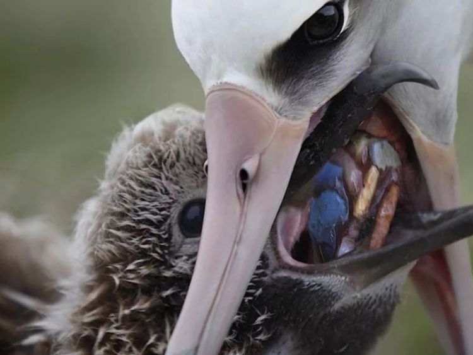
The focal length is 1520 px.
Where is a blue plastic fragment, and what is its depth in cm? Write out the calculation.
Position in the image: (328, 210)
Endpoints: (324, 259), (332, 163)
Span in the image = √((332 − 324)² + (259 − 163)²) = 96 px
Physical span ≈ 3.2 cm
Depth = focal length × physical span / span in the image = 1520 × 3.2 / 96 = 50.7 cm
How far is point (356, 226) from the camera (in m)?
0.511
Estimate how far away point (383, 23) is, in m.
0.498
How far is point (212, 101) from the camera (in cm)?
47.2
